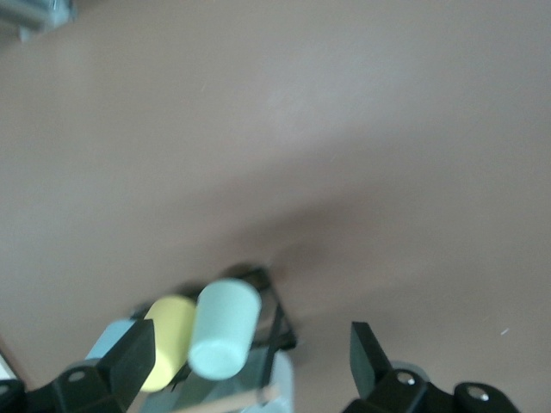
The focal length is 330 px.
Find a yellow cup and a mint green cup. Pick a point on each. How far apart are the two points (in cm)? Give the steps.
Yellow cup: at (166, 340), depth: about 35.1 cm
Mint green cup: at (222, 329), depth: about 33.8 cm
Gap across the image: about 6.4 cm
Depth gap = 35.1 - 33.8 = 1.3 cm
Straight-line distance = sqrt(gap across the image^2 + depth gap^2) = sqrt(6.4^2 + 1.3^2) = 6.5 cm
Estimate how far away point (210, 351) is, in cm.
32.8
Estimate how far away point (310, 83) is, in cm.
41.6
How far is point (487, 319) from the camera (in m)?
0.464
